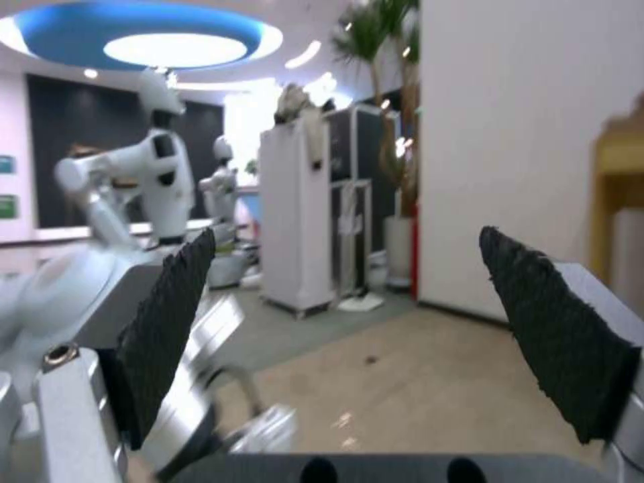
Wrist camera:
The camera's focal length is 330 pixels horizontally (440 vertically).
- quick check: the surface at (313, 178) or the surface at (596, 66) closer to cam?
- The surface at (596, 66).
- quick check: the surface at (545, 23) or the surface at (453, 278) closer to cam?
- The surface at (545, 23).
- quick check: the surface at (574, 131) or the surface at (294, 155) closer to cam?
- The surface at (574, 131).
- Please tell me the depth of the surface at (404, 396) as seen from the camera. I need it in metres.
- About 1.32 m.
